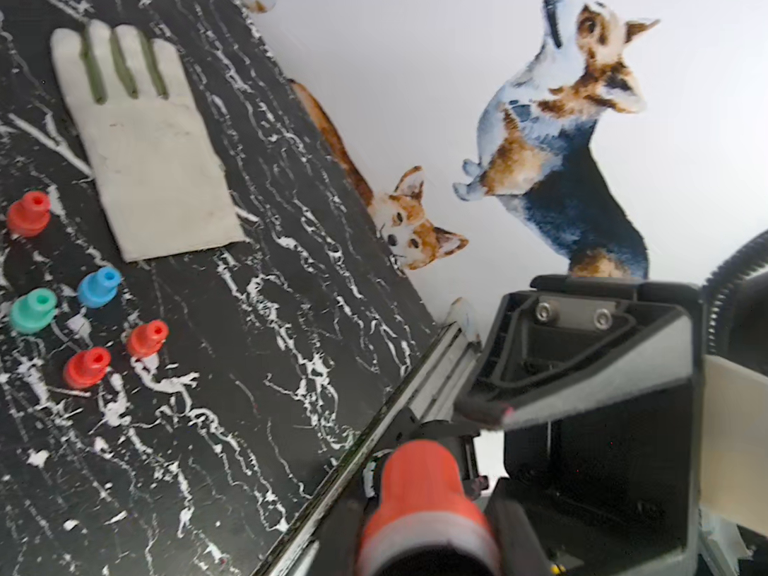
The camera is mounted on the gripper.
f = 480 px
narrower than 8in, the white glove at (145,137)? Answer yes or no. yes
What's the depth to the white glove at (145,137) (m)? about 0.494m
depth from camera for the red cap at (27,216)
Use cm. about 37.2cm
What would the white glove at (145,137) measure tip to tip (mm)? about 244mm
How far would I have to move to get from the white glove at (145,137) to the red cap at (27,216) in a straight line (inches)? about 6.0in
